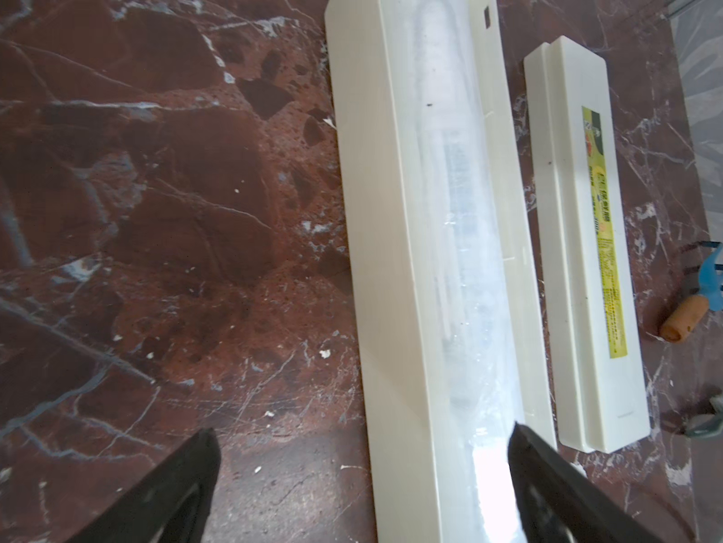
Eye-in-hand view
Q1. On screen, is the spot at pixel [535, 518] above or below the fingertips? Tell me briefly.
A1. In the picture, the spot at pixel [535, 518] is below the fingertips.

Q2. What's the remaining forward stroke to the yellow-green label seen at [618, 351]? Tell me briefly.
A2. About 5.6in, forward only.

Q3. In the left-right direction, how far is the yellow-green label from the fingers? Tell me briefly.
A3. 8.8in right, more or less.

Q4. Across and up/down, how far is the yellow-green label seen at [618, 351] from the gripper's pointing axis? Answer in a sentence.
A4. Move 8.8in right and 3.5in down.

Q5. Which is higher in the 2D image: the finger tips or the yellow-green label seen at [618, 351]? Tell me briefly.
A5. The yellow-green label seen at [618, 351] is higher in the 2D image.

